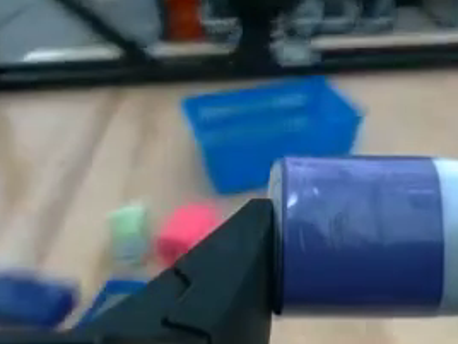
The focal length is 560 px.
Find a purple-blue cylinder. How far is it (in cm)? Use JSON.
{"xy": [375, 235], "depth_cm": 8.9}
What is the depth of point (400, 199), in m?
0.092
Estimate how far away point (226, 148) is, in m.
0.466
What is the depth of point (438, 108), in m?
0.644
